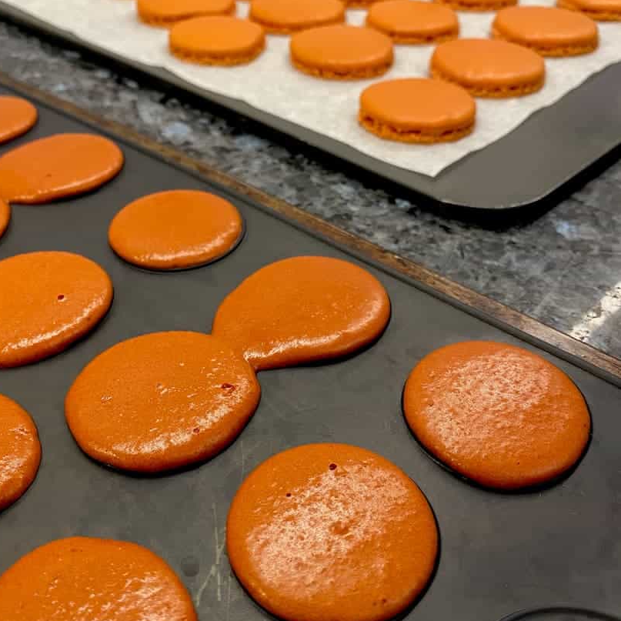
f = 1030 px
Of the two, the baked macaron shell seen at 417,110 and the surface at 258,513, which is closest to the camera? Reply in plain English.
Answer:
From the camera's viewpoint, the closer of the baked macaron shell seen at 417,110 and the surface at 258,513 is the surface at 258,513.
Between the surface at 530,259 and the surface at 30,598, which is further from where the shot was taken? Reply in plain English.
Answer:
Between the surface at 30,598 and the surface at 530,259, the object deeper in the scene is the surface at 530,259.
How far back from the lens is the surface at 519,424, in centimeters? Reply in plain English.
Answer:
The camera is separated from the surface at 519,424 by 23.5 cm.
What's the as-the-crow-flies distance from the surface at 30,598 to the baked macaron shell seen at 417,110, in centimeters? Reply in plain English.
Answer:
The Euclidean distance from the surface at 30,598 to the baked macaron shell seen at 417,110 measures 19.7 cm.
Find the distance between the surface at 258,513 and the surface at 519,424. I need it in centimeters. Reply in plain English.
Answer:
distance from the surface at 258,513 to the surface at 519,424 is roughly 6.4 cm
